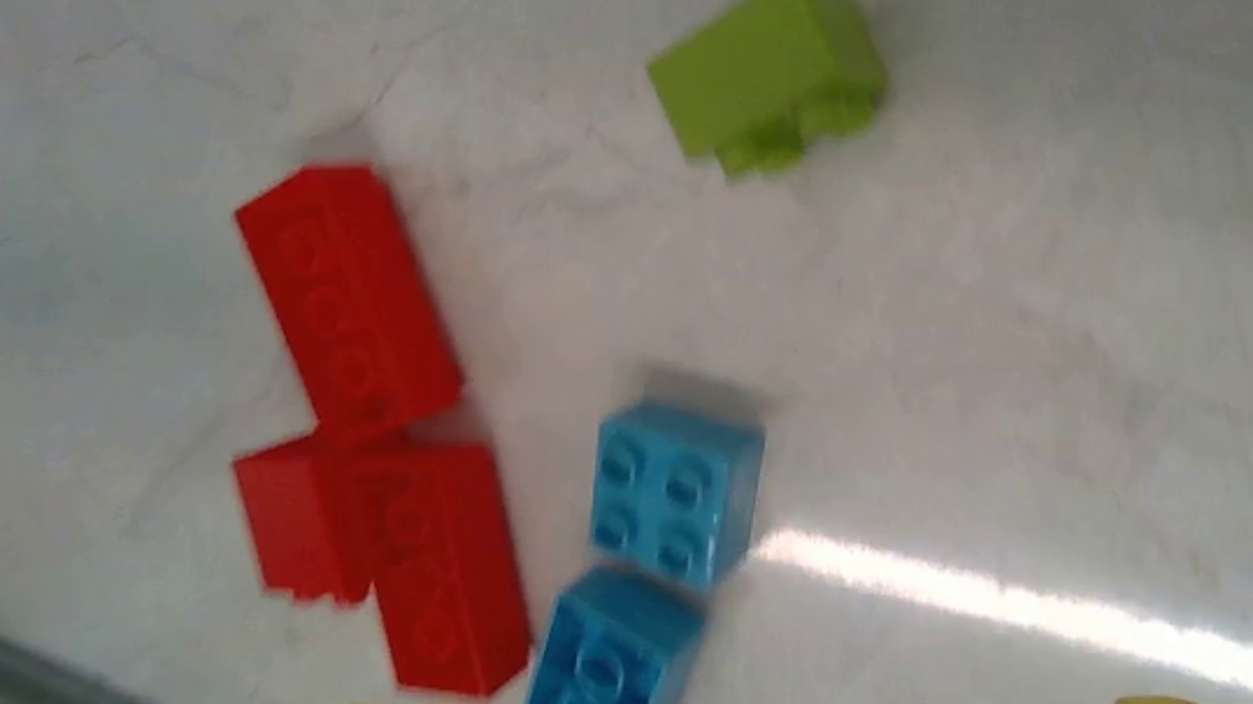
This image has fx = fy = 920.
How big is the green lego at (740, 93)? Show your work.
True size ≈ 4.1 cm
Opposite edges: (671, 129), (868, 28)
Size in the image = √((868 - 671)² + (129 - 28)²) = 221 px
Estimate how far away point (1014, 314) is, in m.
0.176
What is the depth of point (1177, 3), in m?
0.152
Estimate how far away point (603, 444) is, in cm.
19.8
